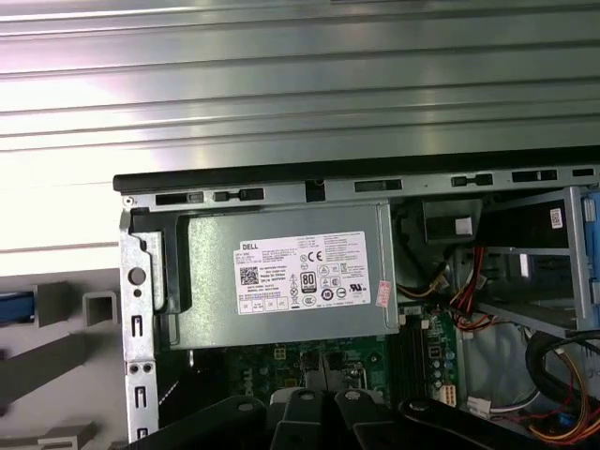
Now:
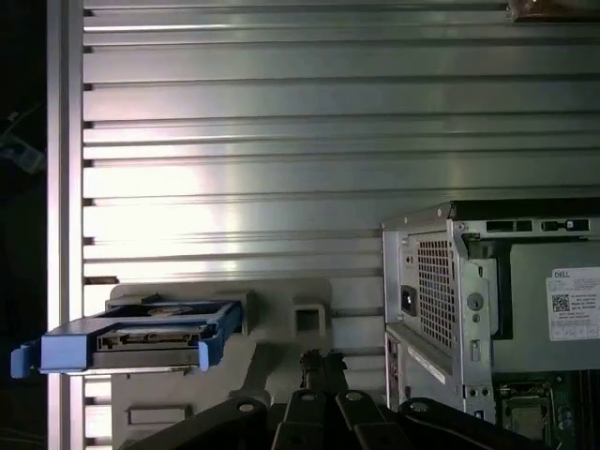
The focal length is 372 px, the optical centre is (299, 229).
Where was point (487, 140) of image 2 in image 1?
[304, 120]
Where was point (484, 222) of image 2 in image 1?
[153, 195]
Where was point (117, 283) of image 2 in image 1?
out of view
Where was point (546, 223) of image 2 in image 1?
[216, 194]
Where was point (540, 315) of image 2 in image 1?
[227, 289]
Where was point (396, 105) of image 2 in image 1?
[209, 89]
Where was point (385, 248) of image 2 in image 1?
hidden
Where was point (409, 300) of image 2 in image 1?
hidden
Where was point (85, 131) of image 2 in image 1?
out of view
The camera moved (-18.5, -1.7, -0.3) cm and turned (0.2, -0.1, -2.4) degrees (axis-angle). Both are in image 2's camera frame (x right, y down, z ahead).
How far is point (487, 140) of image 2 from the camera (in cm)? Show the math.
In image 1: (304, 120)
Lens distortion: small
Without the rotation = (304, 120) rotated by (-0.2, 0.1, 2.4) degrees = (309, 122)
Parallax in x = 309 − 487 = -178 px
Pixels from centre = 309 − 299 = 10 px
Depth = (focal length × move right − pixels from centre × move ahead) / parallax = (372 × (-18.5) − 10 × (-0.3)) / (-178) = (-6882 − (-3)) / (-178) = -6879 / (-178) = 38.6 cm
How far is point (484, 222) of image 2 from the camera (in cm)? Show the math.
In image 1: (153, 195)
Lens distortion: small
Without the rotation = (153, 195) rotated by (-0.2, 0.1, 2.4) degrees = (155, 190)
Parallax in x = 155 − 484 = -329 px
Pixels from centre = 155 − 299 = -144 px
Depth = (focal length × move right − pixels from centre × move ahead) / parallax = (372 × (-18.5) − (-144) × (-0.3)) / (-329) = (-6882 − 43.2) / (-329) = -6925.2 / (-329) = 21.0 cm
